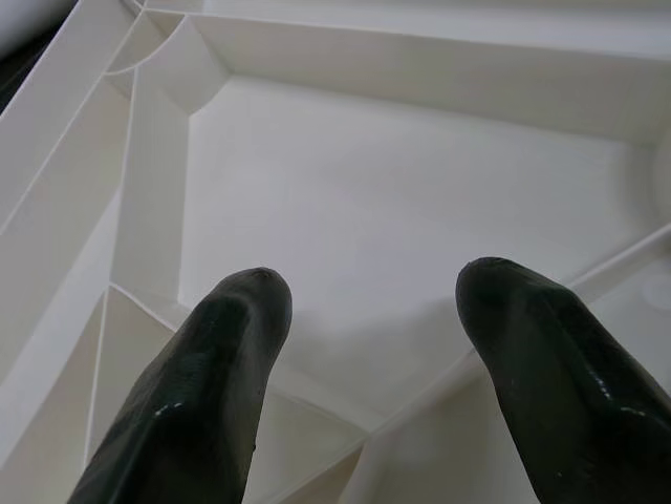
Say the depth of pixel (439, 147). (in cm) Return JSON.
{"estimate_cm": 15.1}
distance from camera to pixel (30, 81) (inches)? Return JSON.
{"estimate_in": 7.0}
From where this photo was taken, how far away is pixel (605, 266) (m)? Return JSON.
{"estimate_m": 0.108}
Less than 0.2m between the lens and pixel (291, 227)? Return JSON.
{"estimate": true}
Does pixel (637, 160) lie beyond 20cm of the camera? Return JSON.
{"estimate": false}
